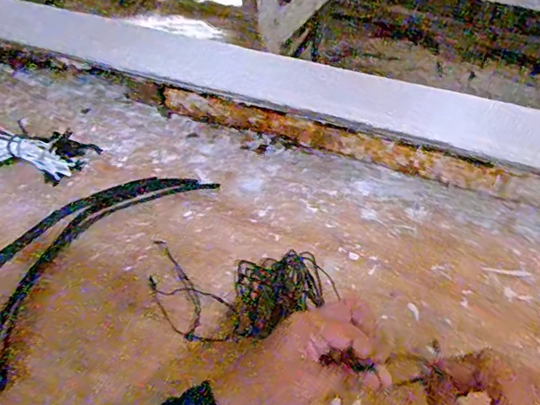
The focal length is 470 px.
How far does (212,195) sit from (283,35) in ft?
3.882

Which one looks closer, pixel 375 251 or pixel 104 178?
pixel 375 251

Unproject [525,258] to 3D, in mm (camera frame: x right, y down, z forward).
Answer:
(289, 64, 505)

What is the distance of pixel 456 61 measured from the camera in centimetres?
155.5

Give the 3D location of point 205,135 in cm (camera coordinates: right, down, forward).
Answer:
(-8.8, -9.3, 65.3)

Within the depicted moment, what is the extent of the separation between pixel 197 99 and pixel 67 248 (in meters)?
0.268

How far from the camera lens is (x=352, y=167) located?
1.989 ft

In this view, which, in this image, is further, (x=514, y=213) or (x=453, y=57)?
(x=453, y=57)

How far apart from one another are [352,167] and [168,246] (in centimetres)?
25.5

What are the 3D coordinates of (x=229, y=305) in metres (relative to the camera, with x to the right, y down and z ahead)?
(-0.039, 0.100, 0.455)

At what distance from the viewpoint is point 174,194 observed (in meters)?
0.571

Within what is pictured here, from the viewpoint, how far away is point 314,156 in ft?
2.049

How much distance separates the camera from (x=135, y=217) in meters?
0.538

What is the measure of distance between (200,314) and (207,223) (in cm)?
13.0

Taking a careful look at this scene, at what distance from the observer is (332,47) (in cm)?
161.6

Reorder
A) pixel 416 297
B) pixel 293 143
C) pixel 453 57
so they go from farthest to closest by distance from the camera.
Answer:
1. pixel 453 57
2. pixel 293 143
3. pixel 416 297

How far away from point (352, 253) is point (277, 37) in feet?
4.192

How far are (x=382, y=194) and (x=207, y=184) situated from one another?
0.219m

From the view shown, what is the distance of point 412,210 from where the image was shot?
22.05 inches

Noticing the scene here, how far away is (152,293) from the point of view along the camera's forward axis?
46.4 cm

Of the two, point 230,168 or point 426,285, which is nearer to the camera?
point 426,285

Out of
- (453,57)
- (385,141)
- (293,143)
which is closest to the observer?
(385,141)

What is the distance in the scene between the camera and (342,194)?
0.582 m
